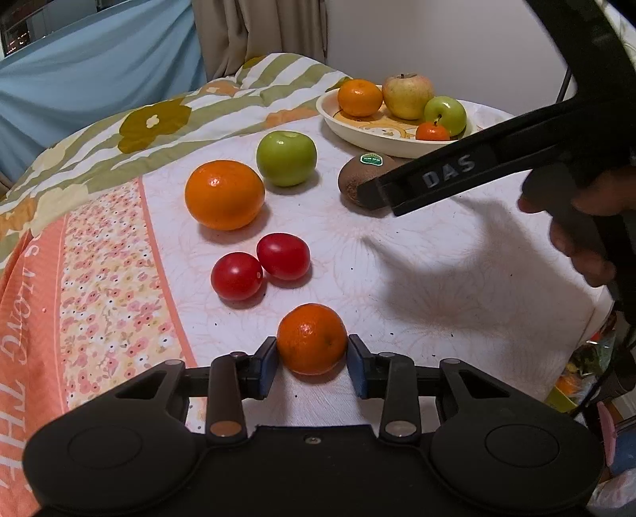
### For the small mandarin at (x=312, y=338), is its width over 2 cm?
Yes

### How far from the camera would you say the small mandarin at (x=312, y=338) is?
13.3 cm or so.

